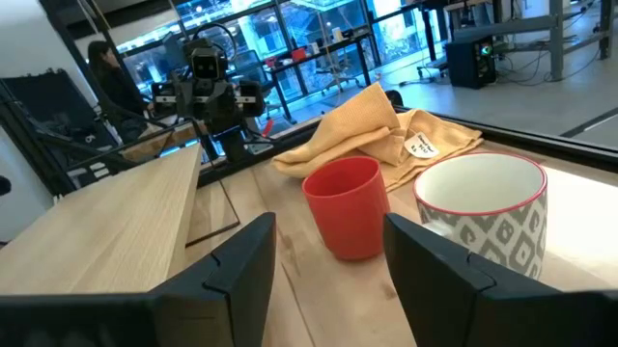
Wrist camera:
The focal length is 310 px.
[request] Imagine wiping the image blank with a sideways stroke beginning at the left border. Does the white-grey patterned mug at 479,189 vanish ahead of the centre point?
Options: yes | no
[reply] no
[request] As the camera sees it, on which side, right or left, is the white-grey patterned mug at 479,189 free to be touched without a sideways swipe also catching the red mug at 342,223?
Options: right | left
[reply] right
